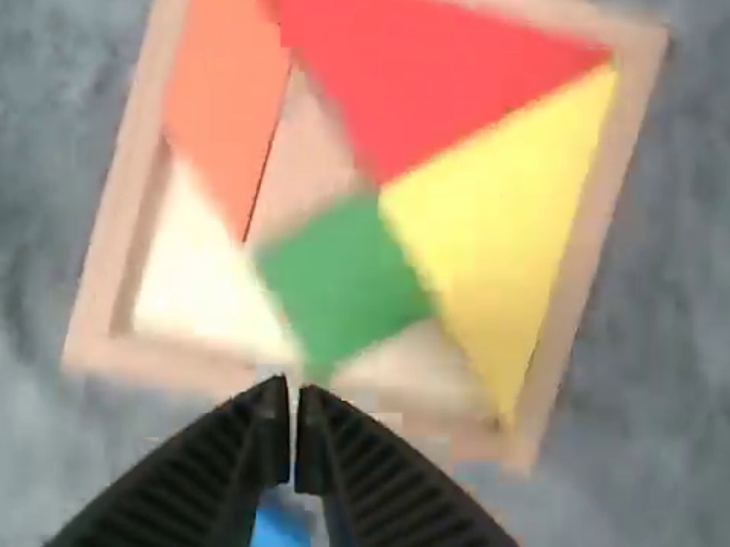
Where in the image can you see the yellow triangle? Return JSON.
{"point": [512, 206]}
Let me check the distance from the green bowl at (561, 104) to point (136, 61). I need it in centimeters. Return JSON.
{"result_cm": null}
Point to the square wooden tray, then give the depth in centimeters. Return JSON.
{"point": [124, 171], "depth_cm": 16.9}
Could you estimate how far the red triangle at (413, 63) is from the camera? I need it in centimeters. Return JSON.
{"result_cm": 17.4}
